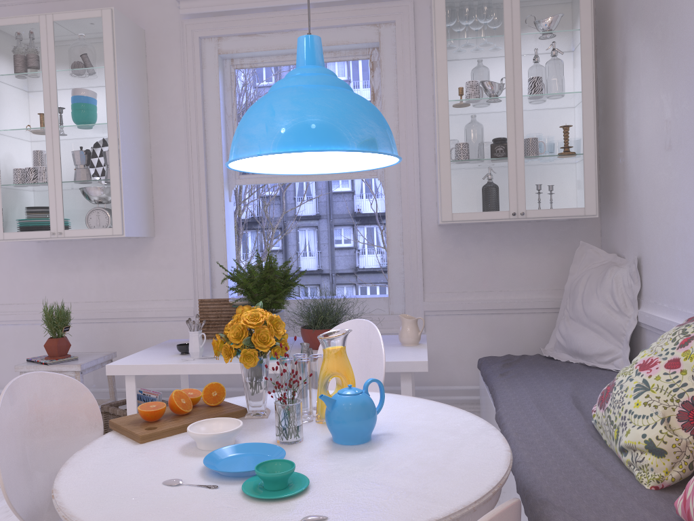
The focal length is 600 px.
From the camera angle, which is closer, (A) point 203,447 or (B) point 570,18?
(A) point 203,447

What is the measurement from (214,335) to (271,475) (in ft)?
7.62

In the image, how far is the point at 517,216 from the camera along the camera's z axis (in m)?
3.19

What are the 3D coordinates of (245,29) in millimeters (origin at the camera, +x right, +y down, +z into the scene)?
(-629, -1433, 3732)

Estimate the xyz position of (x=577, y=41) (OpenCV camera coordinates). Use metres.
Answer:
(1.20, -1.13, 3.12)

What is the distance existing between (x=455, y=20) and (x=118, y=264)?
253cm

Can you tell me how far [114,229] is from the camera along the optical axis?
3467 mm

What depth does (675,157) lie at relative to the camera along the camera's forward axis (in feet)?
8.09

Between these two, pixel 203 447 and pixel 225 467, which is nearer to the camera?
pixel 225 467

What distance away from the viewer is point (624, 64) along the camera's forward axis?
303 cm

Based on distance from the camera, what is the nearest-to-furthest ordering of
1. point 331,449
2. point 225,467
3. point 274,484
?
point 274,484
point 225,467
point 331,449

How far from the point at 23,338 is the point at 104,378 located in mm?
623

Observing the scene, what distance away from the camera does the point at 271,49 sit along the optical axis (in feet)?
12.3

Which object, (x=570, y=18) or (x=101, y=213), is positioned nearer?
(x=570, y=18)

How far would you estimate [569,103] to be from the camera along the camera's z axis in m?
3.13

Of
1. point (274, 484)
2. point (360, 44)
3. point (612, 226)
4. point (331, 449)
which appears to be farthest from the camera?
point (360, 44)

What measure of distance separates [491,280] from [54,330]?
2.55 metres

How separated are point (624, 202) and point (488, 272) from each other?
86 centimetres

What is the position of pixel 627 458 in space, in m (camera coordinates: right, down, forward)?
(0.77, 0.55, 1.66)

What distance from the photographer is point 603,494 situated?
1.55 m

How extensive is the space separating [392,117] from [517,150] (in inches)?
33.6

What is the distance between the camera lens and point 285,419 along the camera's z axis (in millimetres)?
1582

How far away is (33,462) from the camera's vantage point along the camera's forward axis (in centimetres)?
157
